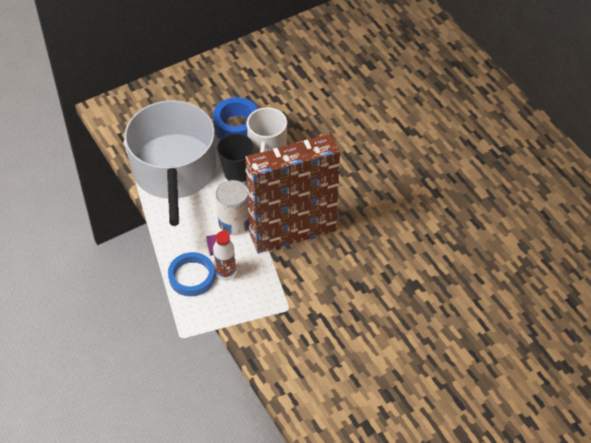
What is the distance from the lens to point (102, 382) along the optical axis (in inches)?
118.85

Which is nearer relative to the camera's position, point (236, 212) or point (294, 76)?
point (236, 212)

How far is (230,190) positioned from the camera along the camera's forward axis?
239.6 cm

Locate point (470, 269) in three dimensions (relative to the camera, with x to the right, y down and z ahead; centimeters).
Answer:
(38.0, 10.3, 240.7)

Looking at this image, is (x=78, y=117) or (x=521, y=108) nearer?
(x=521, y=108)

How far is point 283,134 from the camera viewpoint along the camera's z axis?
2.52m

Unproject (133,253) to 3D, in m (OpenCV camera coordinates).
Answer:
(-0.478, 0.094, 3.274)

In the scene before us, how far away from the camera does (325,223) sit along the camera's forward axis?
95.62 inches

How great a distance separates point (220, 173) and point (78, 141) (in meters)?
0.55

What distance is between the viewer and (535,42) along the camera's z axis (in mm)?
2591

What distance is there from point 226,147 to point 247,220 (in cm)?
19.8

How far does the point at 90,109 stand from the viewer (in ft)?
8.81

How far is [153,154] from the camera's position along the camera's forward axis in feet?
8.51

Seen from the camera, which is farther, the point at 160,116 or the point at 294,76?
the point at 294,76

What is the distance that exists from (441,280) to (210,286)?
498mm

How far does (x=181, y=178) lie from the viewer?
2.46 m

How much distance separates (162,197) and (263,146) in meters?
0.26
